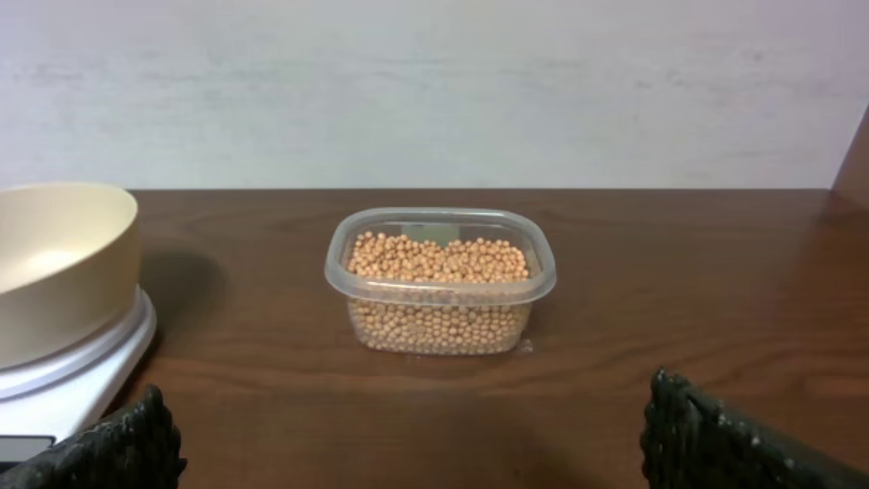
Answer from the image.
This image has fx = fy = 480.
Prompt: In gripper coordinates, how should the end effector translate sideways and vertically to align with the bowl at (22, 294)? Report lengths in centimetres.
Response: Go 20.2 cm to the left and 4.9 cm down.

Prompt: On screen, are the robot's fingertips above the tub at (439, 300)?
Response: No.

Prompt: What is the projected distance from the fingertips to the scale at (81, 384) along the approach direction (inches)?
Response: I'd say 6.6 in.

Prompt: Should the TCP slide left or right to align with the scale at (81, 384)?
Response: Left, no doubt.

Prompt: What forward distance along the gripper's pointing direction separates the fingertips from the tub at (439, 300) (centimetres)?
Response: Looks like 19.3 cm.

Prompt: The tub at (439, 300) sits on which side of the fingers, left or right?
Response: The tub at (439, 300)? right.

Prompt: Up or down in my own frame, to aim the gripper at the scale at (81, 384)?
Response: Go down.

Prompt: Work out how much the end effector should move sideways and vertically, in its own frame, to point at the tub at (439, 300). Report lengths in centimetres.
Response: To center the tub at (439, 300) on the tool axis, the gripper moves 2.4 cm to the right and 7.6 cm down.

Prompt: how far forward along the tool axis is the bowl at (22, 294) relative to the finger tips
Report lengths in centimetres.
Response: Still 14.8 cm.

